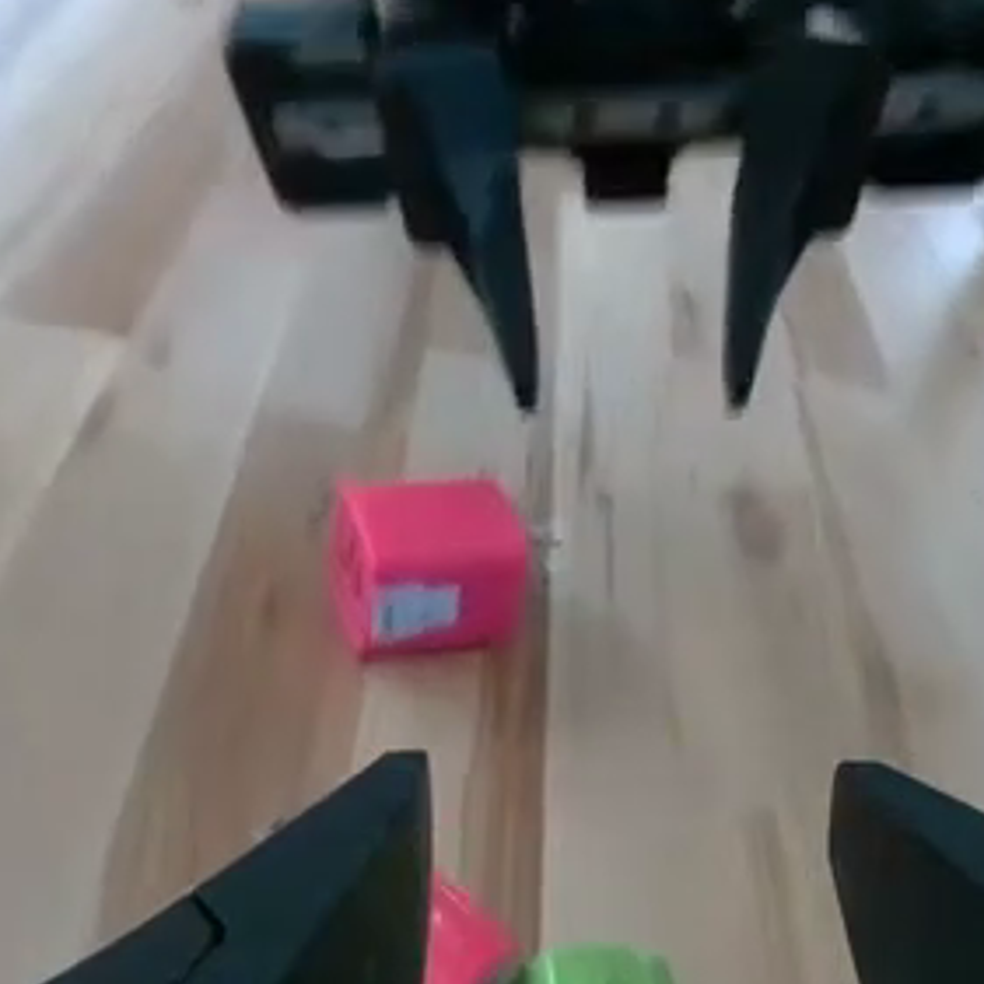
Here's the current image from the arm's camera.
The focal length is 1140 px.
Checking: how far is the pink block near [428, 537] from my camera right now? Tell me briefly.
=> About 274 millimetres.
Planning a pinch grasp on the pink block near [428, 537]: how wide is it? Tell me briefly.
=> Looks like 52 millimetres.
